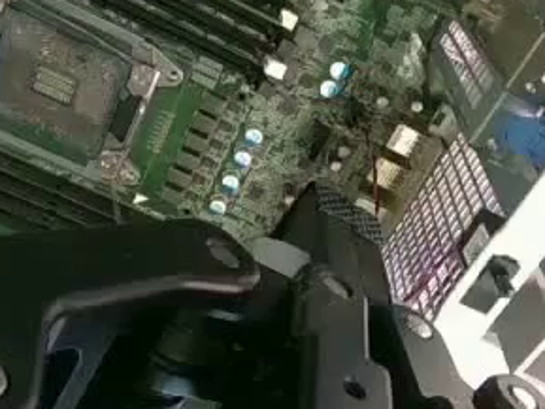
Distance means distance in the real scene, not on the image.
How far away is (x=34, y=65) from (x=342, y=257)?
0.247 meters

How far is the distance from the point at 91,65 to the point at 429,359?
0.871 ft

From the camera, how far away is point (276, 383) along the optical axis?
0.102 m

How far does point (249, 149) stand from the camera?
36.3 cm

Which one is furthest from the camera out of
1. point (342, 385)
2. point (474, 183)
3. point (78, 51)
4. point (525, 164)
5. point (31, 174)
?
point (31, 174)

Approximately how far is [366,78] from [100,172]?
5.31 inches

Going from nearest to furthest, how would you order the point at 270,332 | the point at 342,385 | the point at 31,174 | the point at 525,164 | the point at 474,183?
the point at 342,385
the point at 270,332
the point at 525,164
the point at 474,183
the point at 31,174

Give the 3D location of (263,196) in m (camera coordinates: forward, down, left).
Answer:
(0.375, -0.003, 0.005)

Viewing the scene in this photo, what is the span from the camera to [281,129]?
358mm

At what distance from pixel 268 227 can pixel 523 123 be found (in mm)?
180

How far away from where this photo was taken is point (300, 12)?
333 millimetres

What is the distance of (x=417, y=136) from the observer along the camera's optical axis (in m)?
0.340

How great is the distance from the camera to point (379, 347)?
12.3 centimetres

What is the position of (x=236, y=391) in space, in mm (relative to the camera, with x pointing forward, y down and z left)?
(115, 29, 6)

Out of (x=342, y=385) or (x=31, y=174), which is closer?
(x=342, y=385)

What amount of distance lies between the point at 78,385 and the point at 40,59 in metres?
0.275

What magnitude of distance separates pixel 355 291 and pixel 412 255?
167 mm

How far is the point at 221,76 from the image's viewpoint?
34.8 cm

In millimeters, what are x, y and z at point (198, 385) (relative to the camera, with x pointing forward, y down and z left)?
(113, 28, 11)

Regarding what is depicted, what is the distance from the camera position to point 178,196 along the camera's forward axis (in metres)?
0.372

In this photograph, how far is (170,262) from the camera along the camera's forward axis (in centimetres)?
10.7

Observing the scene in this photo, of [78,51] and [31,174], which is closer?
[78,51]

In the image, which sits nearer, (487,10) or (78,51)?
(487,10)
